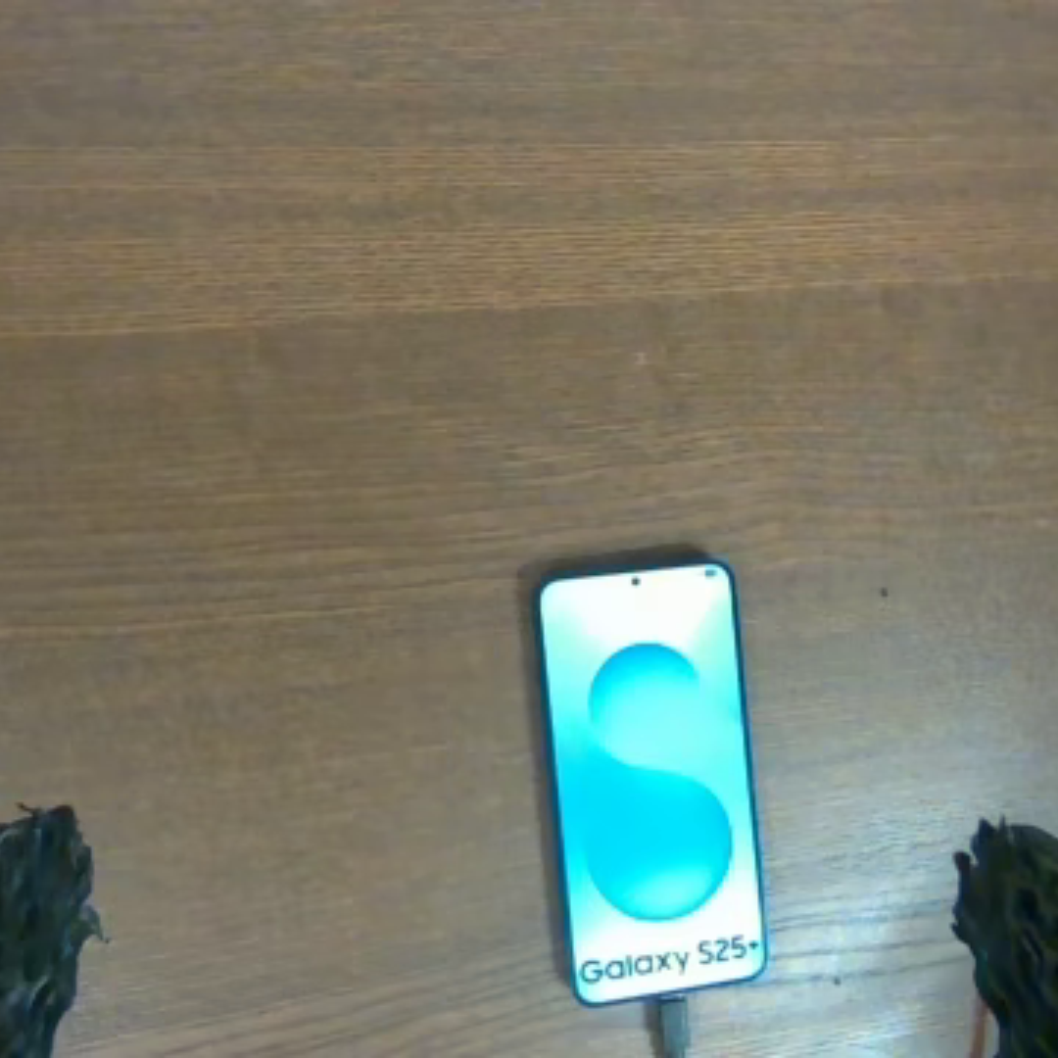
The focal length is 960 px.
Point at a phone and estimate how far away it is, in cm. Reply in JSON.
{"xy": [642, 642], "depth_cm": 35.2}
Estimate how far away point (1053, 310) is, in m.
0.396
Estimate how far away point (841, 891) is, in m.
0.373
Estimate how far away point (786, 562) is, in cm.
37.3
